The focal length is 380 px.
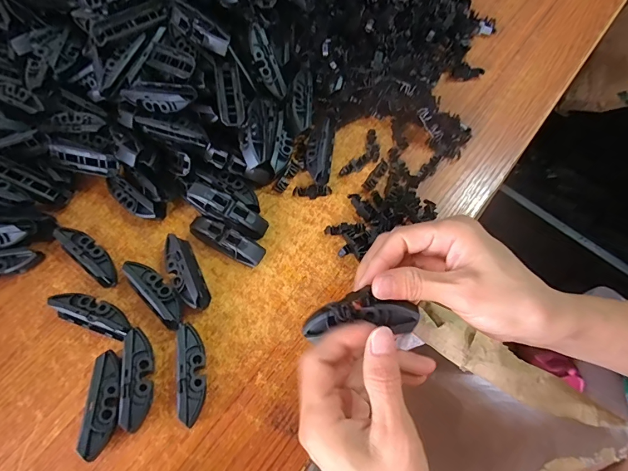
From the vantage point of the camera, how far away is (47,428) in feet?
0.938

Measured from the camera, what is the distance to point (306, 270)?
32.9 centimetres

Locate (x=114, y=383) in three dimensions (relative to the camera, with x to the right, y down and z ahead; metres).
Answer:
(-0.148, 0.110, 0.284)

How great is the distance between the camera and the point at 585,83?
2.343ft

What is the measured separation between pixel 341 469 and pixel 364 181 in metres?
0.240

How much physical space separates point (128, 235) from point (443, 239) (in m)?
0.275

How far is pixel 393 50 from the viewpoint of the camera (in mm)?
391

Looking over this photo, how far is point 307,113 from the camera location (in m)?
0.367

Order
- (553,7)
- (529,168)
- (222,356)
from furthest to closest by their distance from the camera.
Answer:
(529,168) > (553,7) > (222,356)

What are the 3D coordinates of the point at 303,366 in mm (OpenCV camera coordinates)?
(-6, 73, 214)

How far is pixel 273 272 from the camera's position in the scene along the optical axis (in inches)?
12.94

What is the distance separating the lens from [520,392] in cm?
33.2

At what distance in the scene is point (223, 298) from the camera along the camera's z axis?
321 mm

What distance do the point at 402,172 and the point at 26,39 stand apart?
424 millimetres

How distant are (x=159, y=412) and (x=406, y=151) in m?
0.309

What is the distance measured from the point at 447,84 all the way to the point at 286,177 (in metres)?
0.201

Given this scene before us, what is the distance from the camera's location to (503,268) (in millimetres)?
219

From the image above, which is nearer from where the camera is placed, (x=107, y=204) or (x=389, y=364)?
(x=389, y=364)

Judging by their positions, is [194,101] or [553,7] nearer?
[194,101]

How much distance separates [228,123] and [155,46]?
114mm

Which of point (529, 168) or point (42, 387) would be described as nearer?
point (42, 387)

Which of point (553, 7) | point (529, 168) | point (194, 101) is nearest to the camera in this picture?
point (194, 101)

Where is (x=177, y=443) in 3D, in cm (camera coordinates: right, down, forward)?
(-9.9, 15.1, 27.7)
